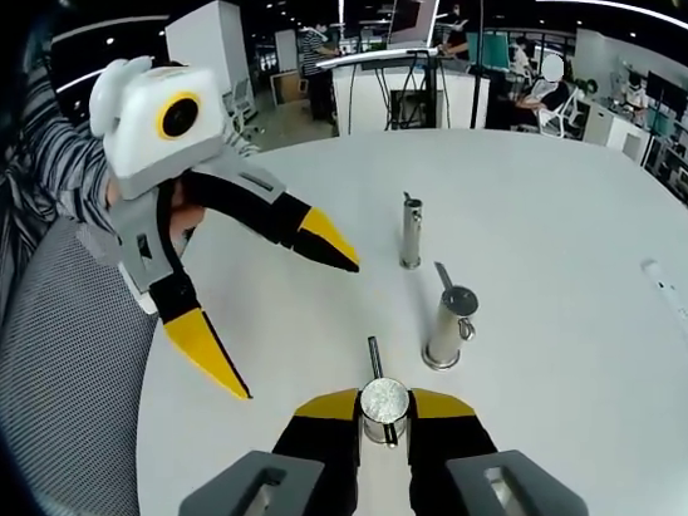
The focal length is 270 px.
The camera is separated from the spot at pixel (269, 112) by 410.1 cm.
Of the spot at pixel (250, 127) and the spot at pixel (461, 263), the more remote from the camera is the spot at pixel (250, 127).
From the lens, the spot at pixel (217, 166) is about 15.4 cm away.
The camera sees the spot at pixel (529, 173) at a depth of 33.5 cm.
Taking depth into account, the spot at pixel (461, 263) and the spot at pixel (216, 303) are 23.0 cm apart.
